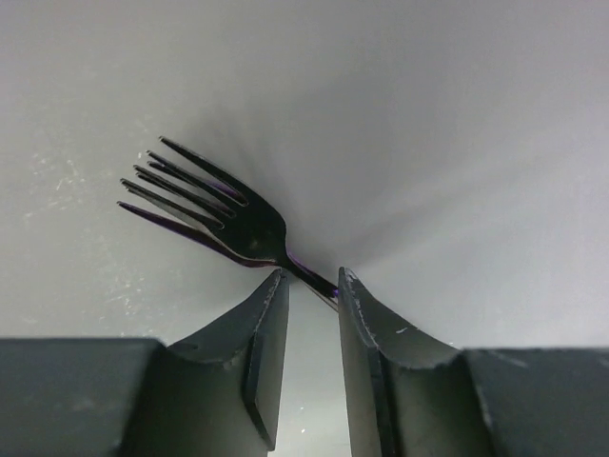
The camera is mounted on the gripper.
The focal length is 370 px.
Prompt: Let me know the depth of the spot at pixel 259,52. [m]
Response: Roughly 0.121 m.

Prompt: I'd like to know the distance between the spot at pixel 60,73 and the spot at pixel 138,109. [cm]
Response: Looks like 2.3 cm.

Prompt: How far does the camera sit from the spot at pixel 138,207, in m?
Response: The camera is 0.129 m from the spot at pixel 138,207.

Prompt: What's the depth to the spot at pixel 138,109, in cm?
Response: Its depth is about 11.9 cm.

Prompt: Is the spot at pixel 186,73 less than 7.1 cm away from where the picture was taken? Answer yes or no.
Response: no

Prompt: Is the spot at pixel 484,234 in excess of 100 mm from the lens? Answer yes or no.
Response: yes

